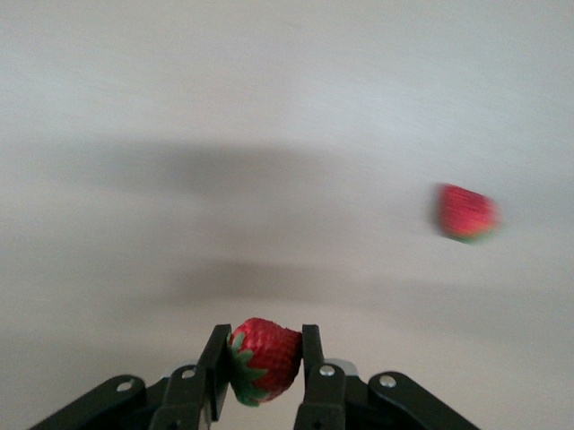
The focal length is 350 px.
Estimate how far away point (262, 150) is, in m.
0.23
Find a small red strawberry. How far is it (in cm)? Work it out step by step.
Position in the image: (265, 349)
Opposite edges: (265, 320), (265, 401)
Size in the image = 401 − 320 = 81 px
True size ≈ 3.2 cm
Depth = focal length × true size / size in the image = 350 × 3.2 / 81 = 13.8 cm
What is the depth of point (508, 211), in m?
0.23
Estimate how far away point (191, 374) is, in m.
0.12
